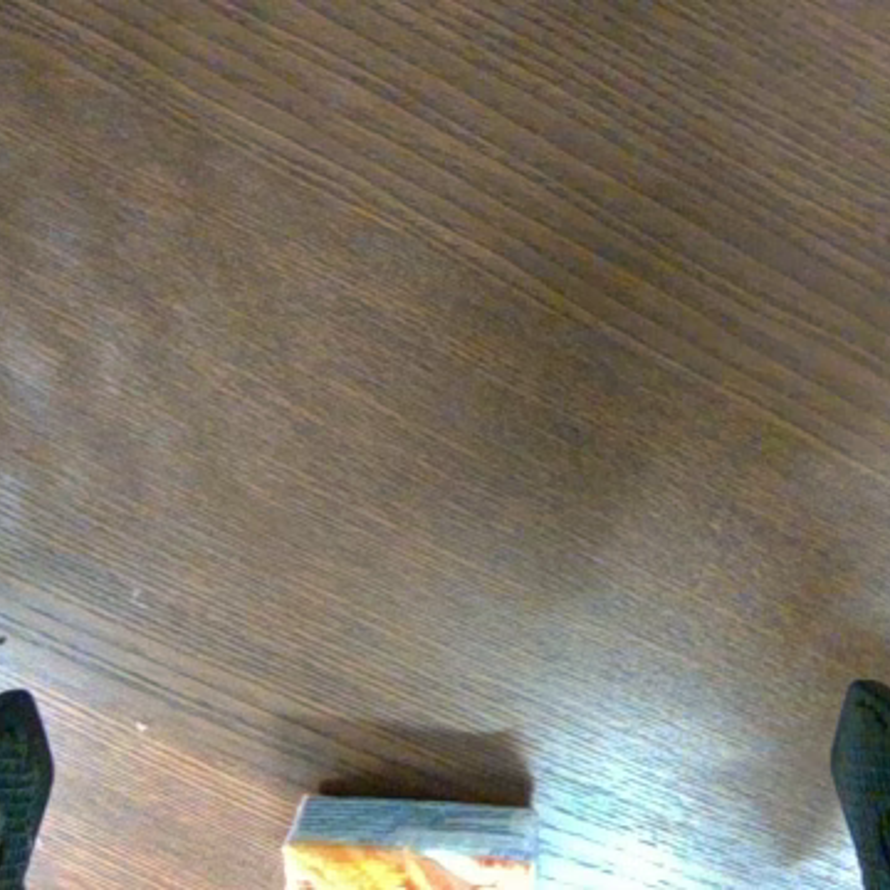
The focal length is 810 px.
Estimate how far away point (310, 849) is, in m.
0.232
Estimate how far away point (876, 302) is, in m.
0.204
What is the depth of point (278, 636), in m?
0.244
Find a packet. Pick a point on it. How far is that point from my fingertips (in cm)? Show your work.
Where the fingertips would meet: pixel (438, 731), depth ≈ 9.5 cm
Packet: pixel (406, 849), depth ≈ 23.1 cm
Ahead = object depth - fingertip depth = 23.1 - 9.5 = 13.6 cm
Right of the fingertips ≈ -1.1 cm
Down from the fingertips ≈ 8.2 cm
Distance = sqrt(ahead^2 + right^2 + down^2) = sqrt(13.6^2 + (-1.1)^2 + 8.2^2) = 15.9 cm
